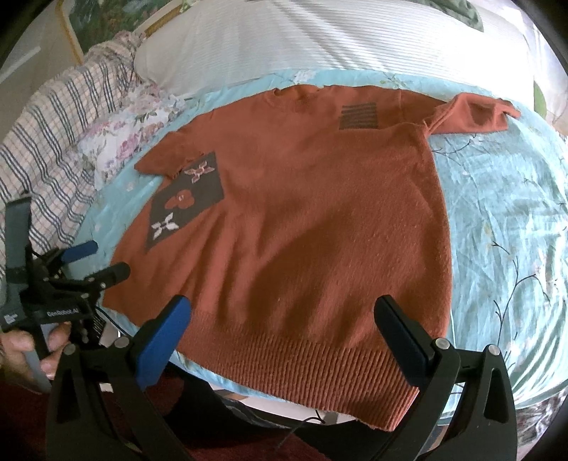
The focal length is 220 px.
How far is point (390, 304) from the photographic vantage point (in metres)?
0.090

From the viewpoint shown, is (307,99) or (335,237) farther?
(307,99)

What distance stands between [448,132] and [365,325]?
12.82 inches

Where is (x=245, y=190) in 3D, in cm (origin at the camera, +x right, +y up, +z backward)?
(-5.0, 6.0, -30.1)

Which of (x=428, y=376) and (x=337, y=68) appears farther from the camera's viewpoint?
(x=337, y=68)

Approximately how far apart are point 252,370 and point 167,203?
308 mm

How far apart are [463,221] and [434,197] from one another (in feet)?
0.134

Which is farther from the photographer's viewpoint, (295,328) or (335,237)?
(335,237)

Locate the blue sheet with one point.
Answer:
(504,220)

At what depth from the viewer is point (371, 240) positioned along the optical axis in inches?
7.07

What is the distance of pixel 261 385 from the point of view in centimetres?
14.7

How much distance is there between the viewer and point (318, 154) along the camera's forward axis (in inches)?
11.95

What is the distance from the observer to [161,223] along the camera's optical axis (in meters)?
0.316

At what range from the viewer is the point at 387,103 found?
1.035ft

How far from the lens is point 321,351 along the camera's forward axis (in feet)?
0.460

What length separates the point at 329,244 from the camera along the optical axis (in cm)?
19.6

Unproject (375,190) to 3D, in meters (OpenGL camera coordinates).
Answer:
(0.100, 0.045, -0.214)

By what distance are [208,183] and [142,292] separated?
0.200m
